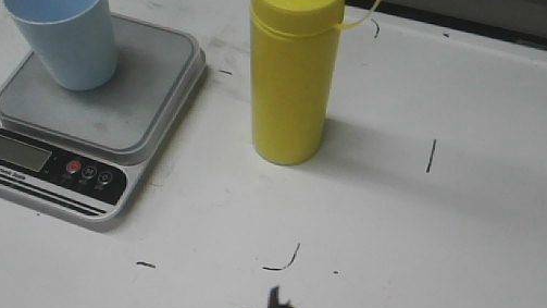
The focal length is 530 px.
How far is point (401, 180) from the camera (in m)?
0.461
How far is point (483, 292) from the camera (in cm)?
40.8
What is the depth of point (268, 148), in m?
0.452
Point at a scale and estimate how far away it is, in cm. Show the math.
Position in the image: (59, 151)
Opposite edges: (14, 72), (157, 152)
Size in pixels = √((157 - 14)² + (152 - 72)²) = 164 px
Actual size ≈ 14.7 cm
Distance = focal length · actual size / size in pixels = 530 · 14.7 / 164 = 47.5 cm
